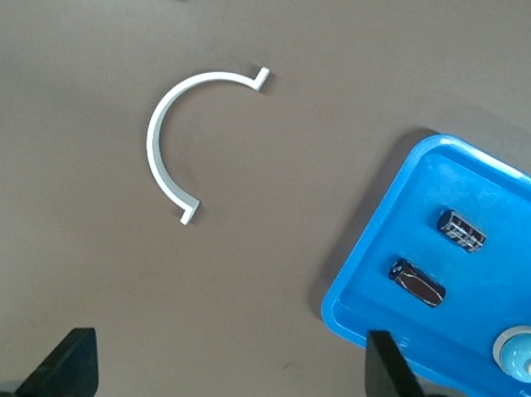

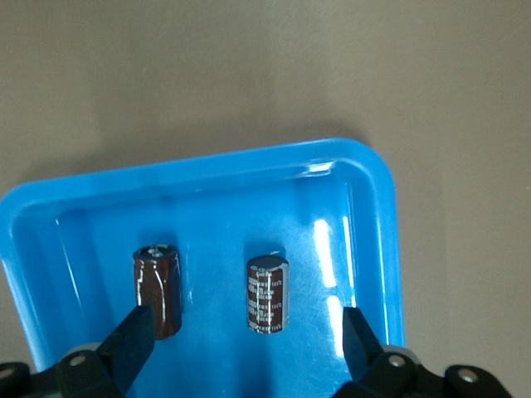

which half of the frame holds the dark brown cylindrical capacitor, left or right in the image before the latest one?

right

